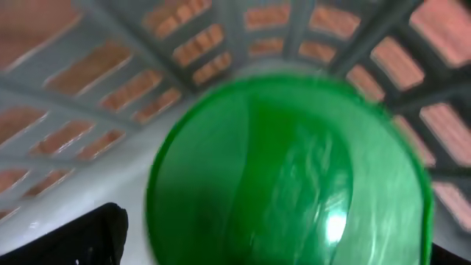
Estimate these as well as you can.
Which way should I jog the tool to line it up with the grey slotted laundry basket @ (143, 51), left or right? -> left
Does pointing the jaws straight at the grey slotted laundry basket require an upward or a downward shift in the gripper camera image? -> up
What distance is the grey slotted laundry basket from the camera at? A rough figure will do. -> ~8 centimeters
